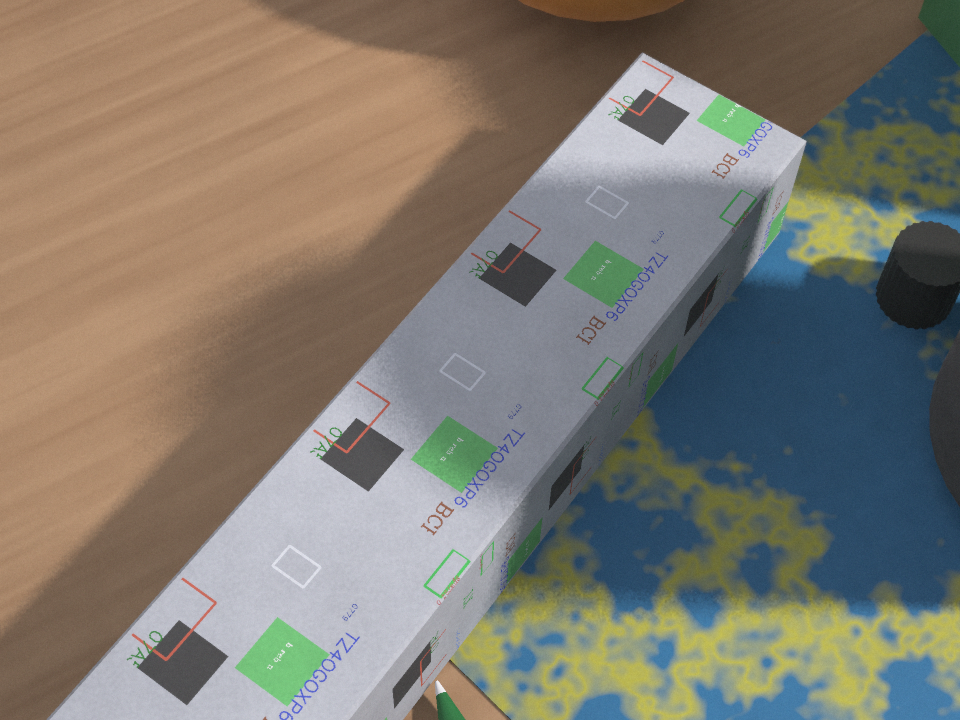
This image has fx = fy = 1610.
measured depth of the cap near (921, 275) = 35.3 centimeters
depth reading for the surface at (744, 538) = 33.9 centimeters
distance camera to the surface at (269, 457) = 34.8 centimeters
